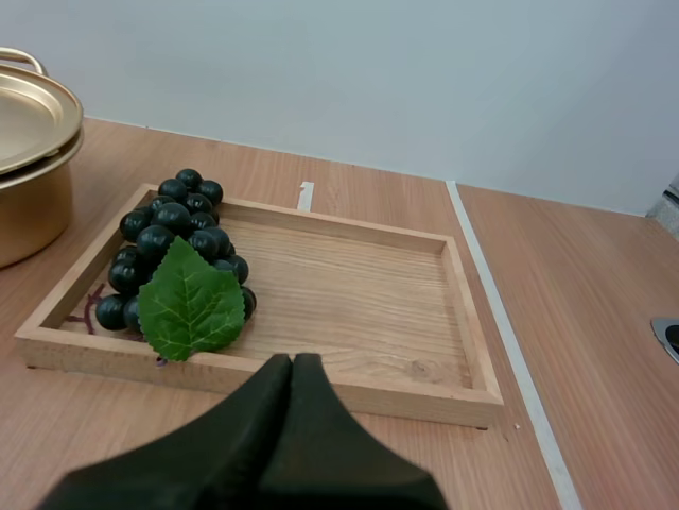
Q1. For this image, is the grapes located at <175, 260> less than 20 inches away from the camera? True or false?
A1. True.

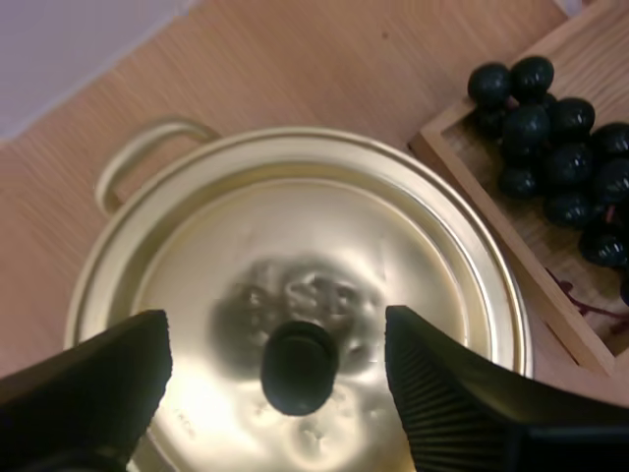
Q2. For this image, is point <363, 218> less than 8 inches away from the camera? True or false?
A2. True.

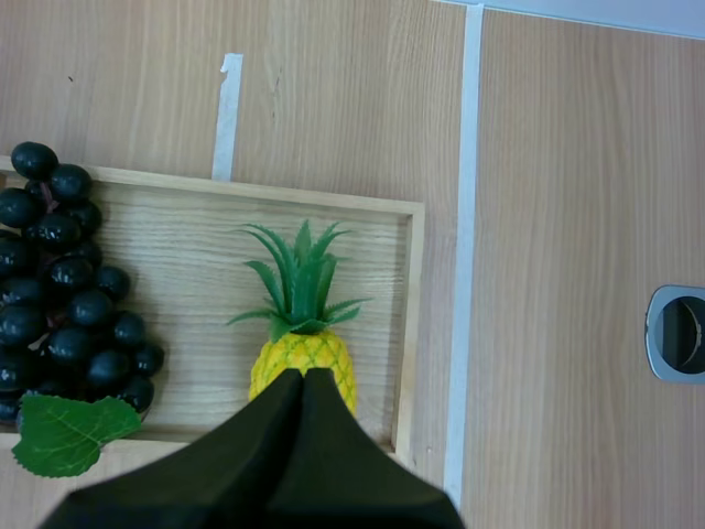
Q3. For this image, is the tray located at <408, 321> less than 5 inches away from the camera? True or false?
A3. False.

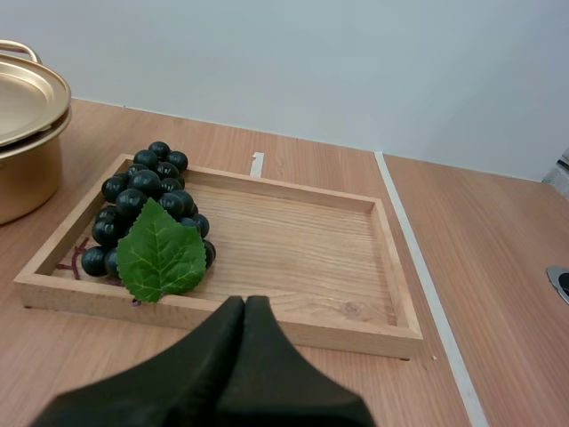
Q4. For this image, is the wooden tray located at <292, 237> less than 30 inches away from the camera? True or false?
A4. True.

